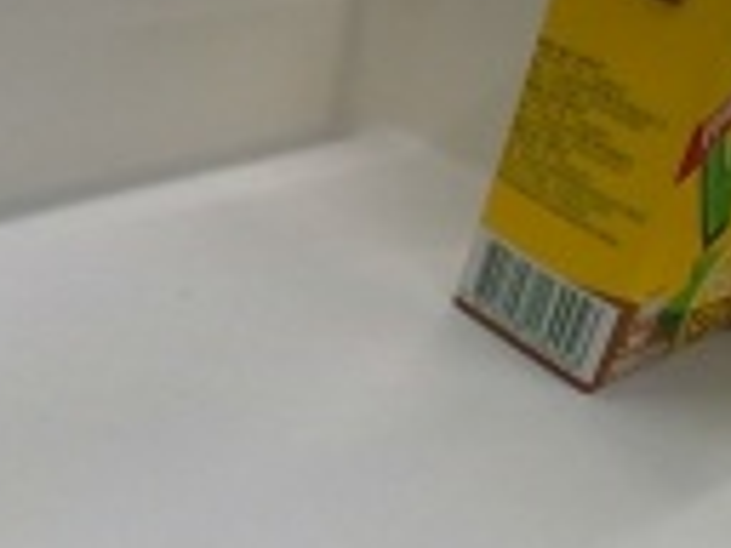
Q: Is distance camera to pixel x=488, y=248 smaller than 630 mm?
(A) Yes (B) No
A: A
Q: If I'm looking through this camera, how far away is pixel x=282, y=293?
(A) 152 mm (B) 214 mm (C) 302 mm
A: C
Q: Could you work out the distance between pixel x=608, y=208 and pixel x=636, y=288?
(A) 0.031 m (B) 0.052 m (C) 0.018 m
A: C
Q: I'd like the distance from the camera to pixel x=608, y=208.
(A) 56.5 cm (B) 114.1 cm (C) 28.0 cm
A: C
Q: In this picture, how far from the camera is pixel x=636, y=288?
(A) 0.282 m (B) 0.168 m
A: A
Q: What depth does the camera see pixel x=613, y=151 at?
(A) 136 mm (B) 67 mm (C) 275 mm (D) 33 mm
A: C
